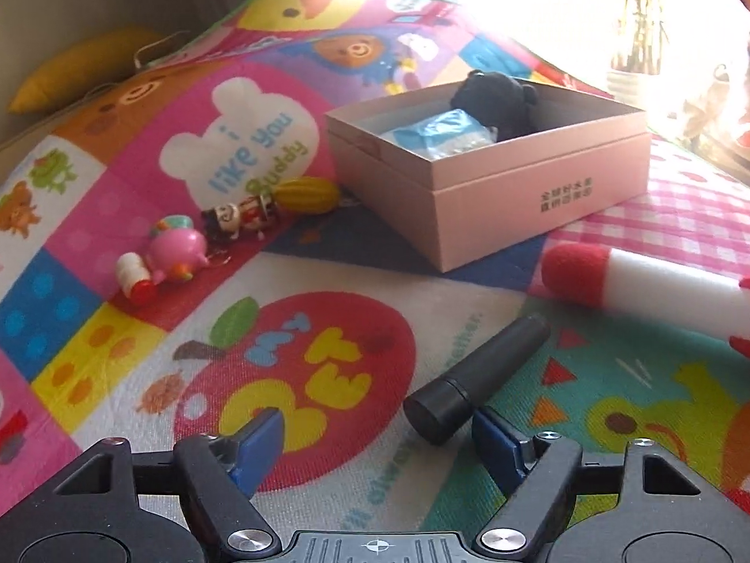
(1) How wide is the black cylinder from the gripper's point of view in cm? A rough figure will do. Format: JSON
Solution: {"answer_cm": 2}
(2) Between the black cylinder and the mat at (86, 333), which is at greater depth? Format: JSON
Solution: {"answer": "mat"}
